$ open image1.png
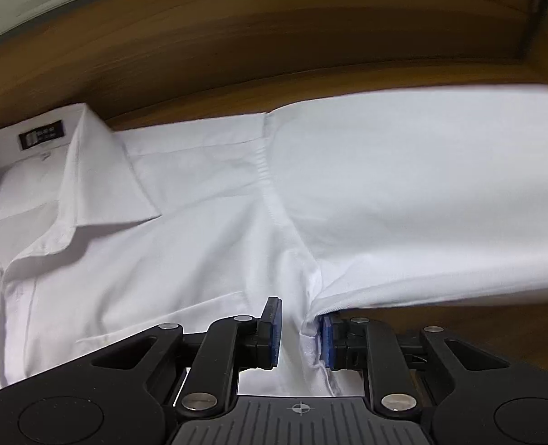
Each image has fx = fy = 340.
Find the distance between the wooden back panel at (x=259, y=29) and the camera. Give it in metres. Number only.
0.314
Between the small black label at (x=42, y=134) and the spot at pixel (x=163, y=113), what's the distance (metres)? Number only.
0.133
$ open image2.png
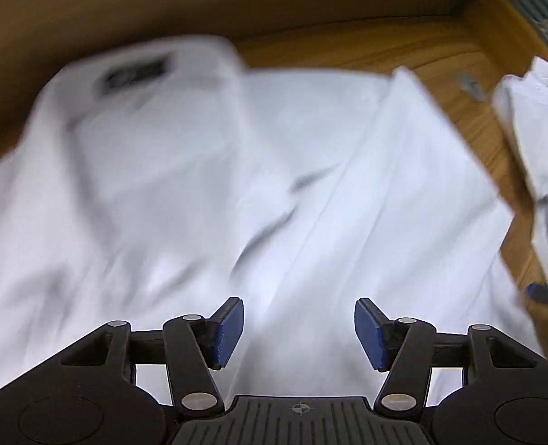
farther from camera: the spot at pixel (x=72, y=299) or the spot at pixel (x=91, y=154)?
spot at pixel (x=91, y=154)
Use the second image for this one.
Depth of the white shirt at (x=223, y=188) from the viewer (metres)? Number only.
0.252
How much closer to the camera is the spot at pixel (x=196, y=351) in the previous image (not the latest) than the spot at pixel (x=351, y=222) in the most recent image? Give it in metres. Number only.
0.166
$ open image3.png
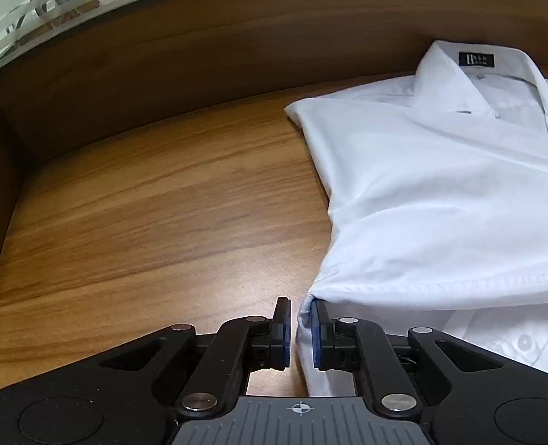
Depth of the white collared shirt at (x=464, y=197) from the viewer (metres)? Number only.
0.203
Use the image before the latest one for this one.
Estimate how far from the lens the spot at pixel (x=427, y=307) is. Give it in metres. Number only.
0.253
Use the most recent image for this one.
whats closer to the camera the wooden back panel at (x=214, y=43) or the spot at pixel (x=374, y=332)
spot at pixel (x=374, y=332)
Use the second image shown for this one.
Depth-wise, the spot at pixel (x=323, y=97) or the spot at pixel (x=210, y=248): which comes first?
spot at pixel (x=210, y=248)
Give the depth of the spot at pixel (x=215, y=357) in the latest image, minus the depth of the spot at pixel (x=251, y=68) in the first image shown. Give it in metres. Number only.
-0.261
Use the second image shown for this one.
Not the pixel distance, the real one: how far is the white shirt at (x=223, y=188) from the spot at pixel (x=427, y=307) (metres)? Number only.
0.189
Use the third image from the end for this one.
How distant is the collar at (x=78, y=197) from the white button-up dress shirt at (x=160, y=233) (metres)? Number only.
0.075
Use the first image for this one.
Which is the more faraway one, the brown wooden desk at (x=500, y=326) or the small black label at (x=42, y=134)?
small black label
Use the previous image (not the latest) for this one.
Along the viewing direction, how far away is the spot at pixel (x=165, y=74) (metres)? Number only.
0.258
